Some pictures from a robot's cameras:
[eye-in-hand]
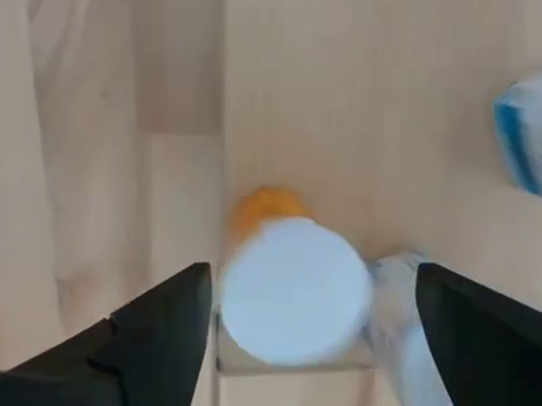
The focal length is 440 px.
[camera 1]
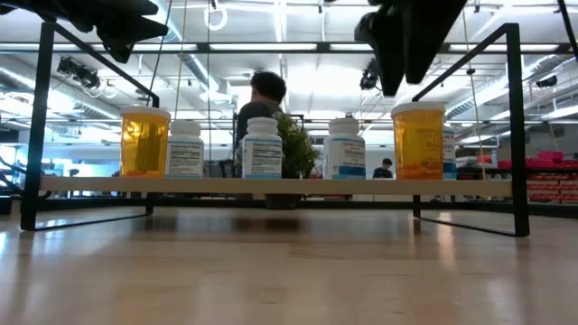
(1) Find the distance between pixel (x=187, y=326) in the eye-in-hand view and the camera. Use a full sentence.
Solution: Pixel (x=187, y=326) in the eye-in-hand view sits 84 mm from the camera.
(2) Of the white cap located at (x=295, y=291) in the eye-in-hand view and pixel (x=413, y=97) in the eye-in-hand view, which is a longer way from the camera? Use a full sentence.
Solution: Looking at the white cap located at (x=295, y=291) in the eye-in-hand view and pixel (x=413, y=97) in the eye-in-hand view, the one further back is pixel (x=413, y=97) in the eye-in-hand view.
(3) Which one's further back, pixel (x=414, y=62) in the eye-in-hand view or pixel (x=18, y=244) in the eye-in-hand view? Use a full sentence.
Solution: In terms of distance to the camera, between pixel (x=414, y=62) in the eye-in-hand view and pixel (x=18, y=244) in the eye-in-hand view the larger belongs to pixel (x=18, y=244) in the eye-in-hand view.
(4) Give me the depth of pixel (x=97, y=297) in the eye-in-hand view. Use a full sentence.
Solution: The picture puts pixel (x=97, y=297) in the eye-in-hand view at a depth of 233 mm.
